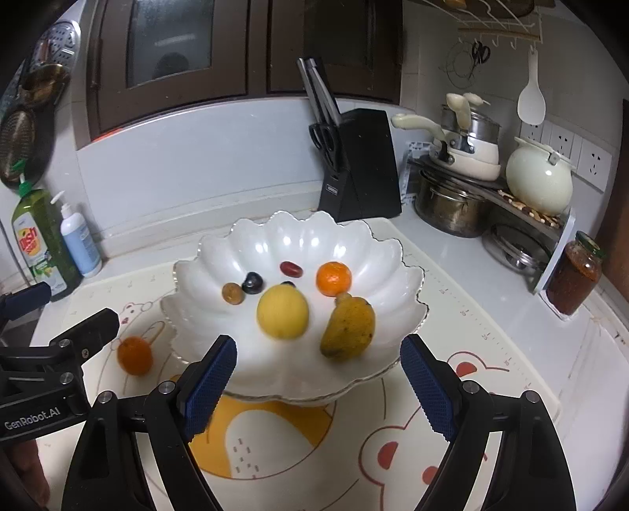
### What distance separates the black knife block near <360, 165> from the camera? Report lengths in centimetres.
Roughly 39.9 cm.

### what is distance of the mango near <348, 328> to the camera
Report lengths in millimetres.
Roughly 229 mm.

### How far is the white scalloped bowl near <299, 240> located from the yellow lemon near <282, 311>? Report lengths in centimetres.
Roughly 15.3 cm.

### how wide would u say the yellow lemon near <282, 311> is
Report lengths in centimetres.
Roughly 5.4 cm.

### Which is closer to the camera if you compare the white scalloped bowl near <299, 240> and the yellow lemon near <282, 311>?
The yellow lemon.

